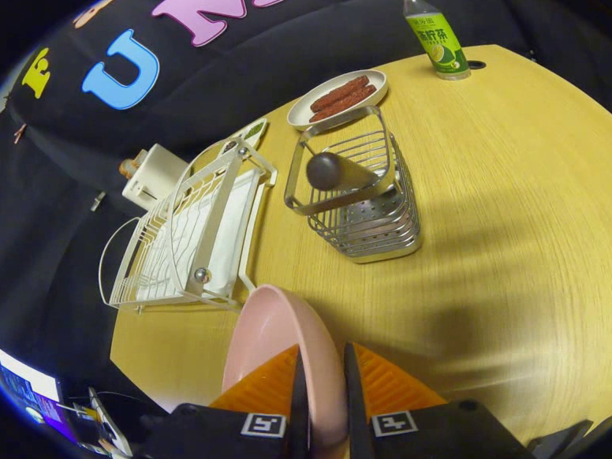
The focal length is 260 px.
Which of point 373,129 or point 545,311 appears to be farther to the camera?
point 373,129

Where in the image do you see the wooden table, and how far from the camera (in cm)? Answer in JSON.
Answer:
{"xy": [528, 210], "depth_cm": 16.1}

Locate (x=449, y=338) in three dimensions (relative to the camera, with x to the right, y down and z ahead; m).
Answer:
(0.103, 0.091, 0.151)

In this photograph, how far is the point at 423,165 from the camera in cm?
24.9

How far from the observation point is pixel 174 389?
29.4 cm

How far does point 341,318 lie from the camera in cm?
21.3

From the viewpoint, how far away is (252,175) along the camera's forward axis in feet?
1.311

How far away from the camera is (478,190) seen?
199mm

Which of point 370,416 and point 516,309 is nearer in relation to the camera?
point 370,416

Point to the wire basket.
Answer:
(362, 193)

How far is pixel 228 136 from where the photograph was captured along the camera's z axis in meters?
0.740

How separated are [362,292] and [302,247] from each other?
10.1cm

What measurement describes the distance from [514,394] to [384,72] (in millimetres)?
605

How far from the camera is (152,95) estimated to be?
1.882ft

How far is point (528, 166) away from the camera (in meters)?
0.175

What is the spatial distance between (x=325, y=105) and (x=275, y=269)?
1.101 feet

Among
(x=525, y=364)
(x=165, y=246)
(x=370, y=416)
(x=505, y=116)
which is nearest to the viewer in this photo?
(x=370, y=416)

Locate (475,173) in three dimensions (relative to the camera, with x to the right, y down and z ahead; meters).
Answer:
(0.164, -0.067, 0.209)

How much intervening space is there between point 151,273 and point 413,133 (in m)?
0.580
